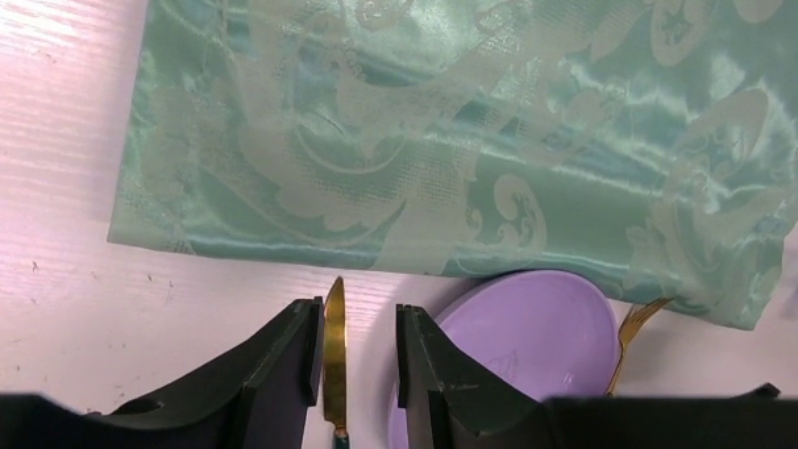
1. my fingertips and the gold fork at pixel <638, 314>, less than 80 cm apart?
Yes.
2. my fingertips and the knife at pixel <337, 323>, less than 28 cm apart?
Yes.
